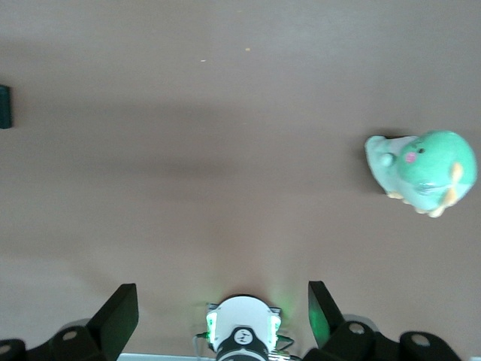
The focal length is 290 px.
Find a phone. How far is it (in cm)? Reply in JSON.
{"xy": [4, 106], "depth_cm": 55.5}
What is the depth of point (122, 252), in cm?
69.7
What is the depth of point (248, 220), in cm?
65.2
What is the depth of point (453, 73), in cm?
52.3
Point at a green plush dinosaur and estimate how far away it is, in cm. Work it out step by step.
Location: (424, 171)
Endpoints: (419, 136), (425, 213)
Apparent size = √((425 - 419)² + (213 - 136)²) = 77 px
Physical size ≈ 12.1 cm
Distance = focal length × physical size / apparent size = 290 × 12.1 / 77 = 45.6 cm
